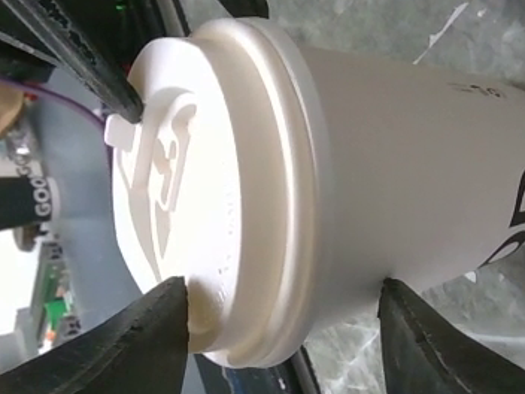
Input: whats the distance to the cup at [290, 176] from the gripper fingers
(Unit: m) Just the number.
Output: 0.040
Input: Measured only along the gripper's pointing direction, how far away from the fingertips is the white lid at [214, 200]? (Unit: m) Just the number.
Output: 0.005
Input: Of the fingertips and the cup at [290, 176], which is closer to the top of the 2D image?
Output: The cup at [290, 176]
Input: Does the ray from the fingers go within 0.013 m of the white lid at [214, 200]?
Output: Nope
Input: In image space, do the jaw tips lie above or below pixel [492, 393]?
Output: Above
